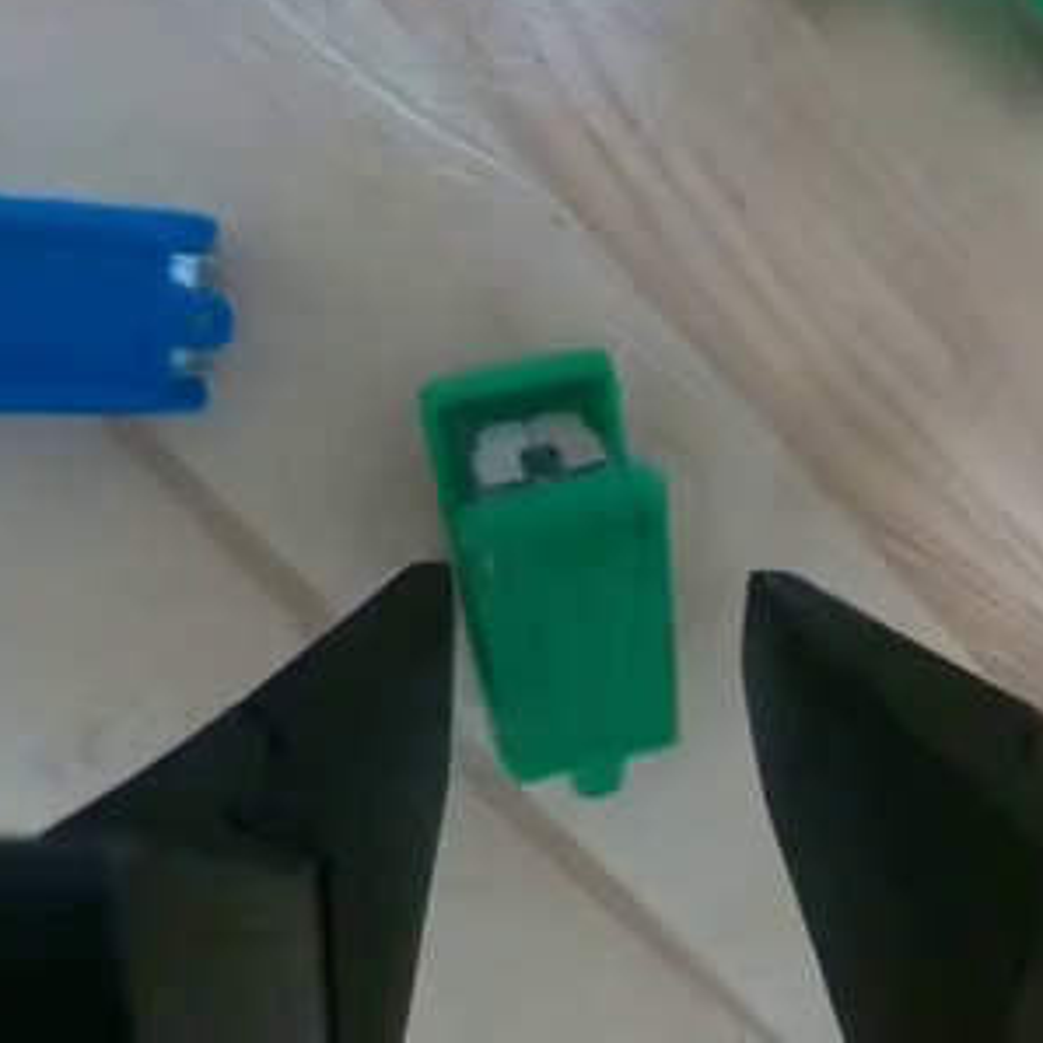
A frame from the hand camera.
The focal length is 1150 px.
Input: Could you tell me the width of the green clip at (551, 502)?
Output: Somewhere near 1.8 cm.
Input: I'm curious how long the green clip at (551, 502) is.
Output: close to 4.1 cm
Input: Depth to the green clip at (551, 502), please.
Output: 9.7 cm, roughly.
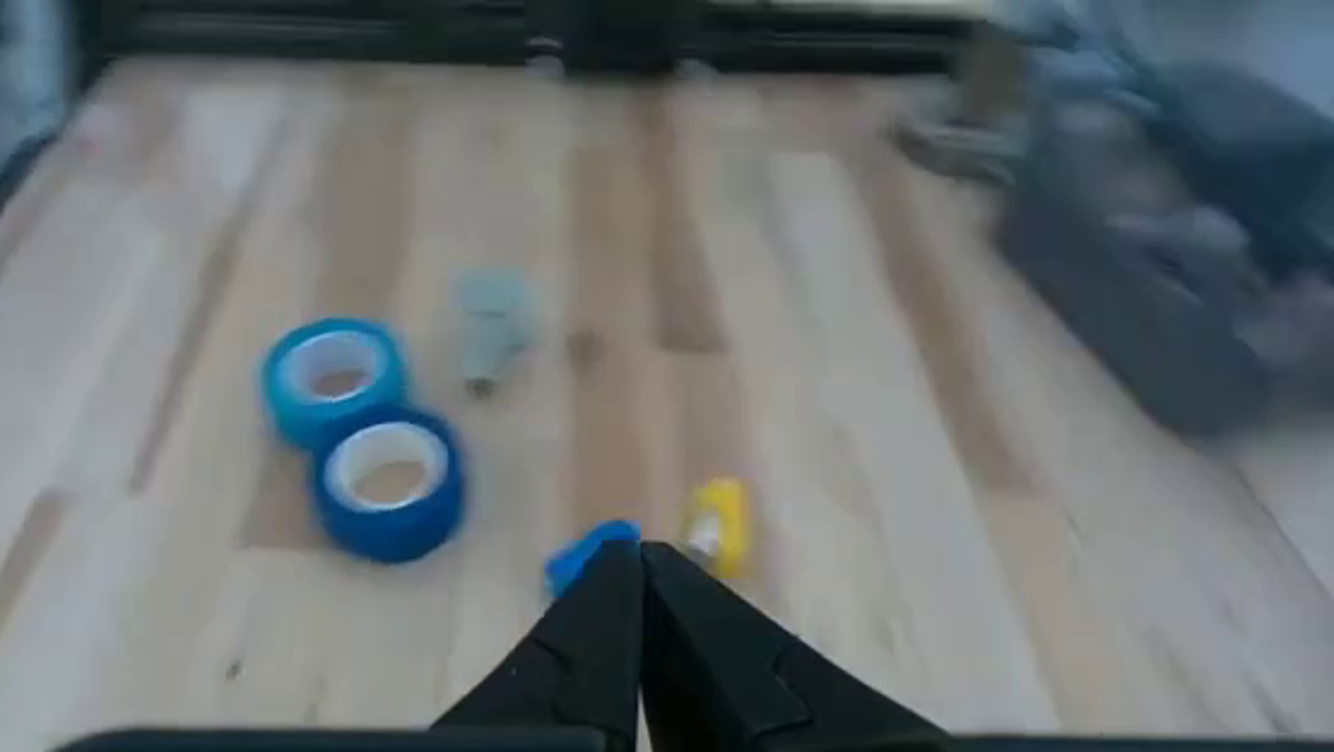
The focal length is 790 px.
Input: Could you tell me the width of the dark blue tape roll at (388, 533)?
Output: Somewhere near 5.9 cm.
Input: Depth to the dark blue tape roll at (388, 533), please.
Output: 29.8 cm, roughly.
